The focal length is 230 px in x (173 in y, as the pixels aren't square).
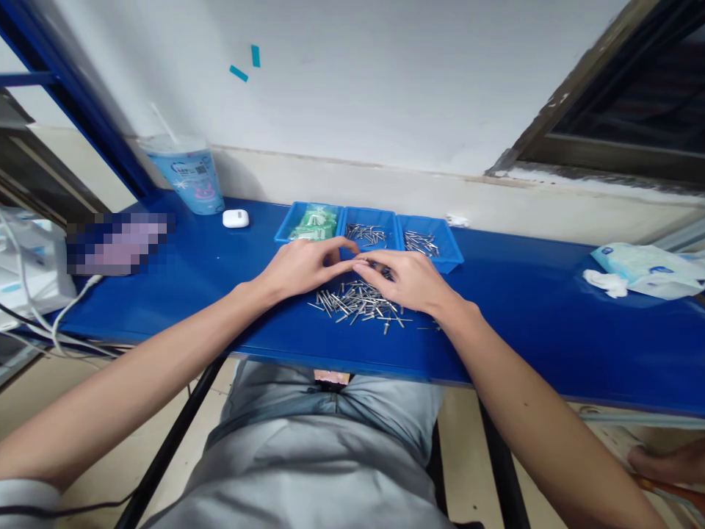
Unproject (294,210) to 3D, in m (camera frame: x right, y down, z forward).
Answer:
(-0.102, -0.126, 0.405)

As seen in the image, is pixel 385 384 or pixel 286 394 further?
pixel 385 384

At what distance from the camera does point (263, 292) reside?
265mm

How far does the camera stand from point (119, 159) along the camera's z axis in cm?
41.8

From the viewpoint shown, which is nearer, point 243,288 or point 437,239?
point 243,288

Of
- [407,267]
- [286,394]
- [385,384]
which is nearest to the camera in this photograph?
[407,267]

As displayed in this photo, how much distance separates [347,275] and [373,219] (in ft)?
0.577

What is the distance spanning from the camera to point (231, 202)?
0.502m

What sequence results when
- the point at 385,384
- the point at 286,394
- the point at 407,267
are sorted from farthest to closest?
the point at 385,384, the point at 286,394, the point at 407,267

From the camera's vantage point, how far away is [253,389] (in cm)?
40.5

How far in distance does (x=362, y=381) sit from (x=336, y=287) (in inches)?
12.43

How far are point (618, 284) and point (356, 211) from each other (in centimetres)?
48.3

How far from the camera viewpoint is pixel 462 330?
25.7cm

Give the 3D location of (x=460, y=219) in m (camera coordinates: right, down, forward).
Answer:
(0.234, -0.132, 0.509)

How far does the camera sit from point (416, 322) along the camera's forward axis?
0.314 meters

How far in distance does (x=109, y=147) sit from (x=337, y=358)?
60.9 cm

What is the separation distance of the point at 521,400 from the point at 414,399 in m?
0.271

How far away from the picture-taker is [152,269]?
0.375m

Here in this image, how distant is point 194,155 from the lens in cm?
33.3

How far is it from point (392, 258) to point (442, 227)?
230mm

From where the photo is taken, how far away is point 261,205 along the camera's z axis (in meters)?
0.495

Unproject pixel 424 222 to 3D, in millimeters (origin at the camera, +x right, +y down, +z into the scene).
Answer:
(138, -108, 447)
